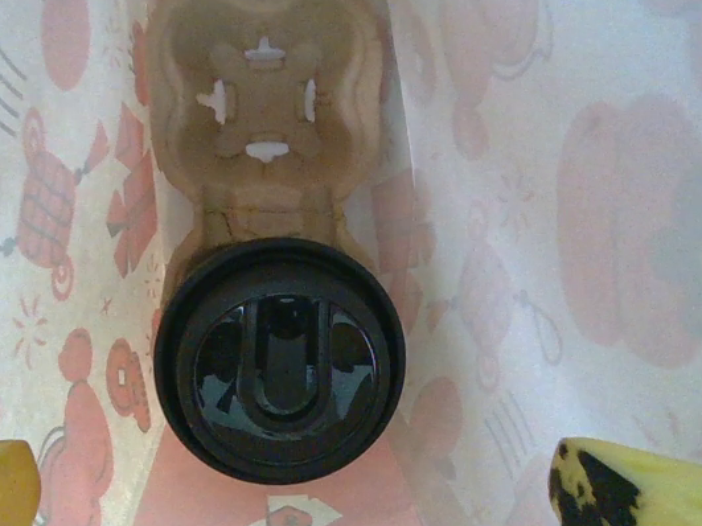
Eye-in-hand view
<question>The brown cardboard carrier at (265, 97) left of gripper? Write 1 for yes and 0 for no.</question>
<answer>1</answer>
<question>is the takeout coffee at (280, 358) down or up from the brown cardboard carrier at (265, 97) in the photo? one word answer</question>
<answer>down</answer>
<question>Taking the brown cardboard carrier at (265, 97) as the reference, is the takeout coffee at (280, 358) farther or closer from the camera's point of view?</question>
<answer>closer</answer>
